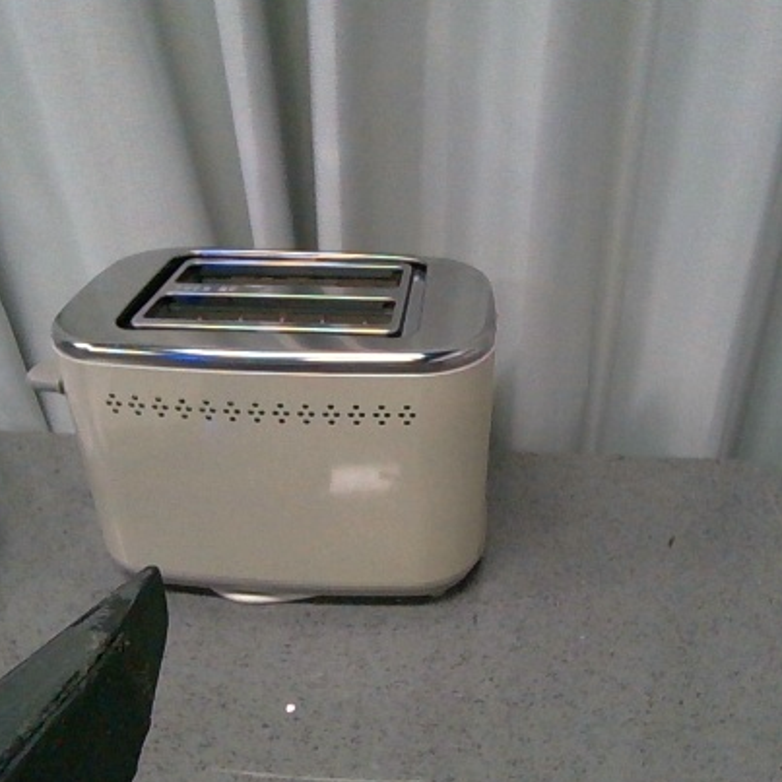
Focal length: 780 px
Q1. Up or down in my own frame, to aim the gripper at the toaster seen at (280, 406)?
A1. down

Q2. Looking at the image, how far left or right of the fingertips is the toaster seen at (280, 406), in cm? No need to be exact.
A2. 7 cm to the left

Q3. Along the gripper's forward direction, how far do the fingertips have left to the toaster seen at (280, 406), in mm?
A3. 282 mm

